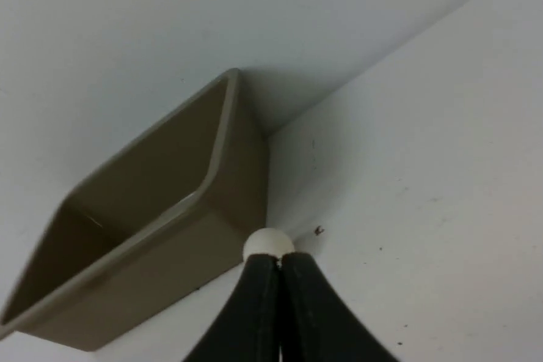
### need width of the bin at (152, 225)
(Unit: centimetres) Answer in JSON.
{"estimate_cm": 30.2}

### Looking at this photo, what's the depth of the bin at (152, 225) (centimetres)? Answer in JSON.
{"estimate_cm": 44.3}

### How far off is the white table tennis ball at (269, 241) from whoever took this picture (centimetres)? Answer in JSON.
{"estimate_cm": 42.3}

